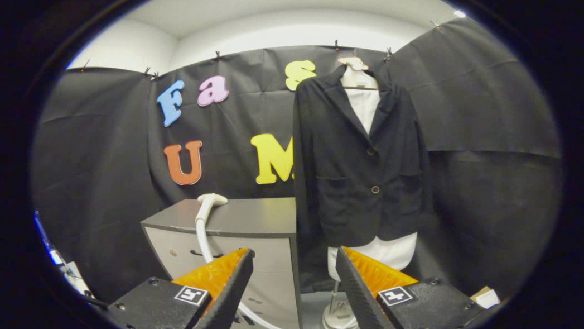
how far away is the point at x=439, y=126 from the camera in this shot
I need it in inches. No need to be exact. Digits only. 23
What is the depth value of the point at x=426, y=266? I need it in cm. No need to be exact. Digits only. 61
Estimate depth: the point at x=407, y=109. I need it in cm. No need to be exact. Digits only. 47
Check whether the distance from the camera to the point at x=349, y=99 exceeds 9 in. Yes
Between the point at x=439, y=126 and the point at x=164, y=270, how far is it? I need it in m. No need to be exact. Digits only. 1.34
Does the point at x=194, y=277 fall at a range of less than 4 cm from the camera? No
